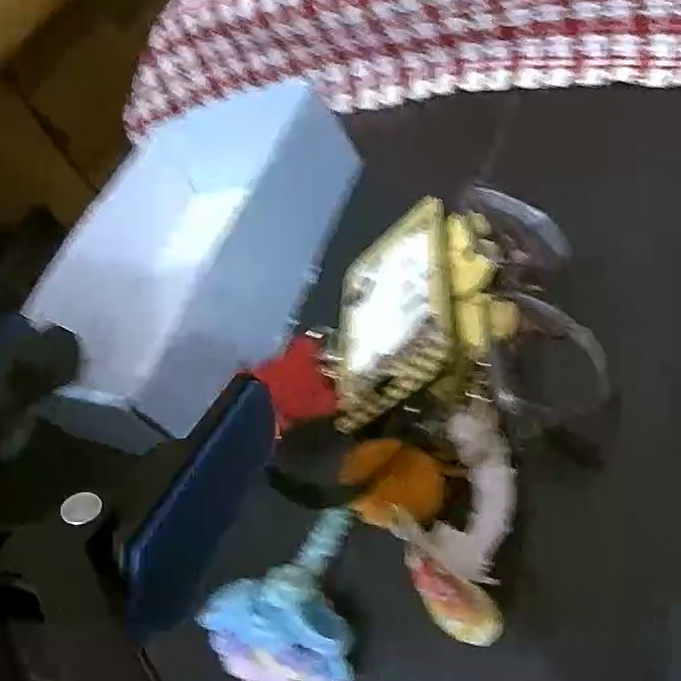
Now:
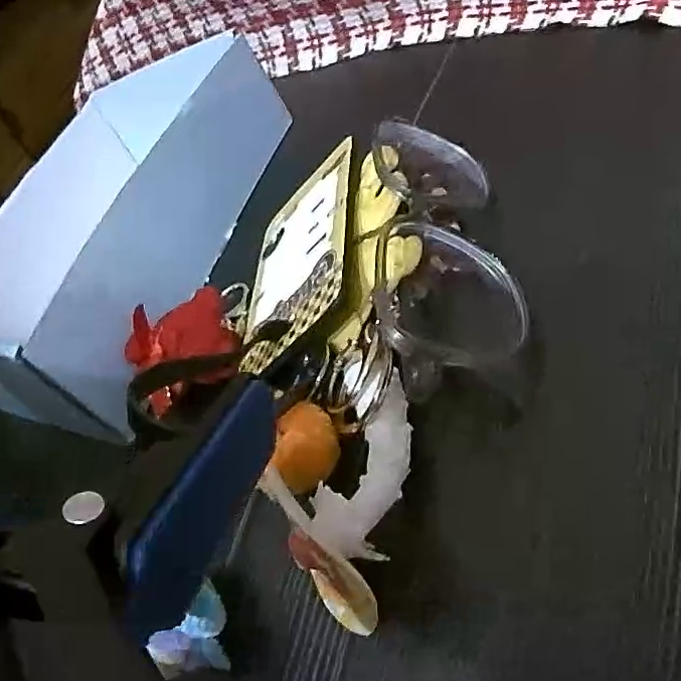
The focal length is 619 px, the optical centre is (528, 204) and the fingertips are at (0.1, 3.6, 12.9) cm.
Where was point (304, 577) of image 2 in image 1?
[421, 599]
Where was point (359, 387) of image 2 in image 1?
[463, 436]
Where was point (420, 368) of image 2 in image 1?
[526, 425]
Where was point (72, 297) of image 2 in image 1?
[178, 349]
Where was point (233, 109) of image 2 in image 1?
[308, 156]
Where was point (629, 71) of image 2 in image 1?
out of view
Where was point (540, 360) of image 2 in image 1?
[617, 414]
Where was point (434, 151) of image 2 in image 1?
[514, 214]
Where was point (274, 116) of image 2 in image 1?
[345, 160]
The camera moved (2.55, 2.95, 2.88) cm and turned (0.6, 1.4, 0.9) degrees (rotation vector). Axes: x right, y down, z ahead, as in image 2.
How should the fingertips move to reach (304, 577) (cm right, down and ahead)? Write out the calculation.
Same point in image 1: (421, 599)
Lens distortion: too large to triangulate
Estimated depth ≈ 14.9 cm
Right of the camera ≈ -6.6 cm
Down from the camera ≈ 11.0 cm
Offset = (right, down, depth) − fingertips = (-6.6, 11.0, 14.9) − (0.1, 3.6, 12.9) = (-6.7, 7.4, 2.0) cm
Between the fingers? no
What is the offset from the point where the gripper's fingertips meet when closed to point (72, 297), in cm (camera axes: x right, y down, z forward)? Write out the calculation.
Same point in image 1: (178, 349)
Lens distortion: too large to triangulate
Estimated depth ≈ 18.8 cm
Right of the camera ≈ -17.5 cm
Down from the camera ≈ 3.6 cm
Offset = (right, down, depth) − fingertips = (-17.5, 3.6, 18.8) − (0.1, 3.6, 12.9) = (-17.6, 0.0, 5.9) cm
Between the fingers? no
